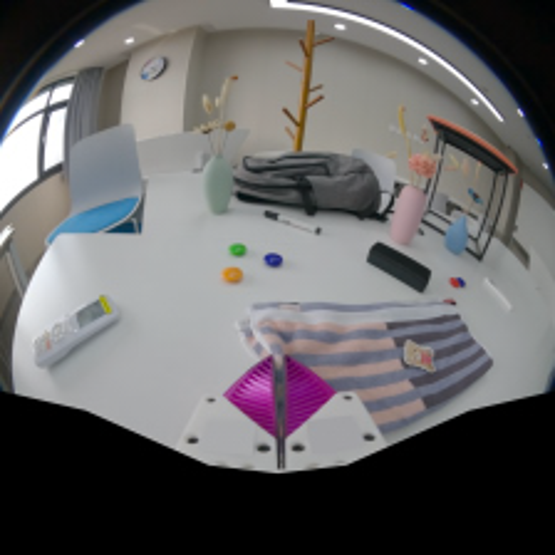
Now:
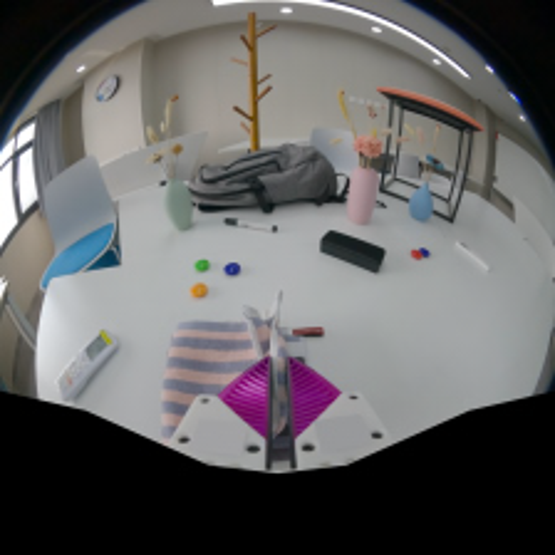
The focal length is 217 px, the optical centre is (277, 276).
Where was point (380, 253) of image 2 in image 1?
[426, 273]
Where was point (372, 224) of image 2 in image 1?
[413, 246]
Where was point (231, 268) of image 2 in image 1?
[271, 259]
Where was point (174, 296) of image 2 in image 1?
[200, 275]
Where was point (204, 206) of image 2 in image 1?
[243, 195]
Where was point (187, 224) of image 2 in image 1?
[223, 208]
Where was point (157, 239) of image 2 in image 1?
[187, 216]
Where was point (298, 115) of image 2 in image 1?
[339, 134]
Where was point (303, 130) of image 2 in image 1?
[341, 149]
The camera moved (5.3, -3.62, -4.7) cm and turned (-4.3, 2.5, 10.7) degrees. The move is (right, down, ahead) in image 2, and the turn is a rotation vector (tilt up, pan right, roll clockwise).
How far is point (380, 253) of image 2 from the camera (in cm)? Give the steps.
Same point in image 1: (426, 273)
Lens distortion: too large to triangulate
Estimated depth: about 38.4 cm
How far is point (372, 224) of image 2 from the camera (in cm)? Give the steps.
Same point in image 1: (413, 246)
Lens distortion: too large to triangulate
Estimated depth: about 55.3 cm
